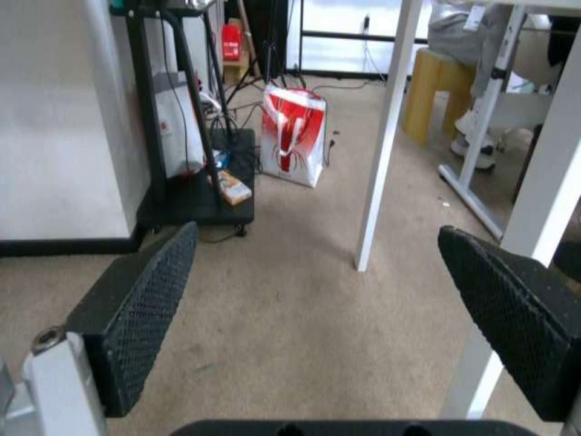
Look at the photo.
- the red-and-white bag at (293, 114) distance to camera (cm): 130.1
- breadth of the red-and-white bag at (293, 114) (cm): 29.0
